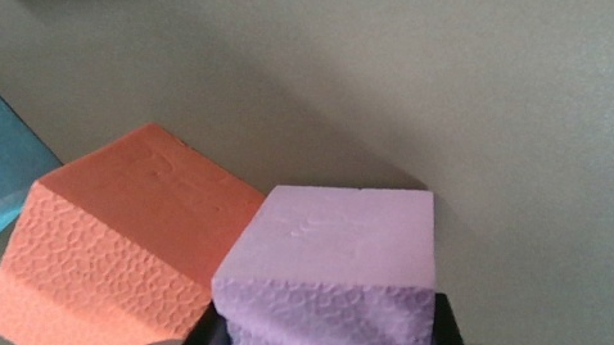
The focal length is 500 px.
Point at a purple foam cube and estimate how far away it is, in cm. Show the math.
Location: (324, 286)
Edges: (225, 316), (432, 316)
Size in the image = 432 - 225 = 207 px
Physical size ≈ 5.4 cm
Depth = focal length × physical size / size in the image = 500 × 5.4 / 207 = 13.0 cm
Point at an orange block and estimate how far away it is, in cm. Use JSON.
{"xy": [123, 234], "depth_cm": 14.4}
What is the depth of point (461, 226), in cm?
18.9
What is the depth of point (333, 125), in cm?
18.5
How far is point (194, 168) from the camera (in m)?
0.191
